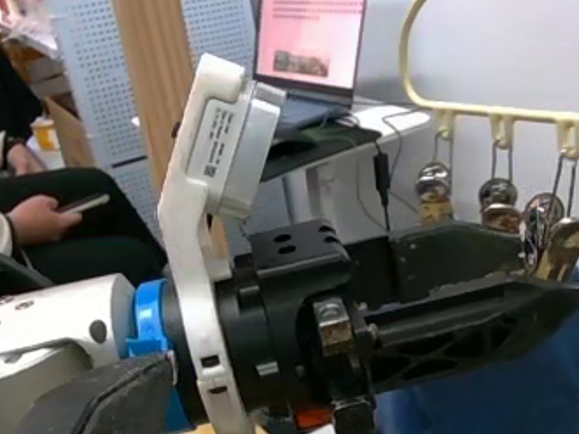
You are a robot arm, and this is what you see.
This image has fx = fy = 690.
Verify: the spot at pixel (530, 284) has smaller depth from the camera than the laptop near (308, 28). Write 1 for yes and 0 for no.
1
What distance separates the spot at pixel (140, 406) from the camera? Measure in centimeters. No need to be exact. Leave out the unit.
9
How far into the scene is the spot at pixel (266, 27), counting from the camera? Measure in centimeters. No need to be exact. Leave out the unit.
143
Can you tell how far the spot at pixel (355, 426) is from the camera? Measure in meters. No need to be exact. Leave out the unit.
0.20
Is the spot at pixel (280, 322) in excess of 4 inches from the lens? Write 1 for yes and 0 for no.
1
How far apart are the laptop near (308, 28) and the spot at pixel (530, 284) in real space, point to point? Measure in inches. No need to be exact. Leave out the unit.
47
